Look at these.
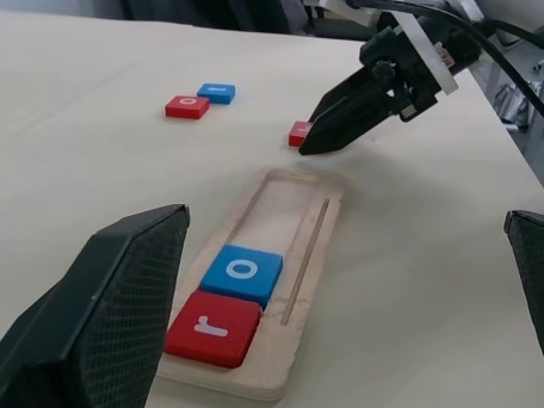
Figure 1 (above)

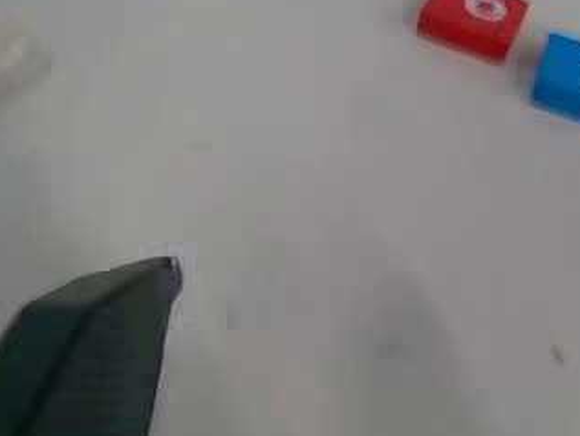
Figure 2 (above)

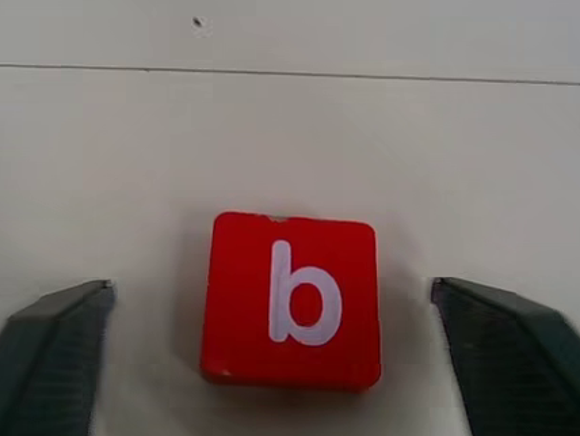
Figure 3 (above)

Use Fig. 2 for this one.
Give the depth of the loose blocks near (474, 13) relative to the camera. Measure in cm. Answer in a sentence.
That's 25.1 cm.

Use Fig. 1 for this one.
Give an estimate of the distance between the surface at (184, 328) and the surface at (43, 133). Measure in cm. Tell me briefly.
Close to 26.7 cm.

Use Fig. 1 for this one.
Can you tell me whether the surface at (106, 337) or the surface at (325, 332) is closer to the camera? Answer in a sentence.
The surface at (106, 337) is nearer the lens.

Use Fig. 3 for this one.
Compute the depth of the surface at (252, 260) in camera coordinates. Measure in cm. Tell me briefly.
10.3 cm or so.

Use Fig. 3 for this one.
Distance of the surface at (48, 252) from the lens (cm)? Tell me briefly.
Around 10.8 cm.

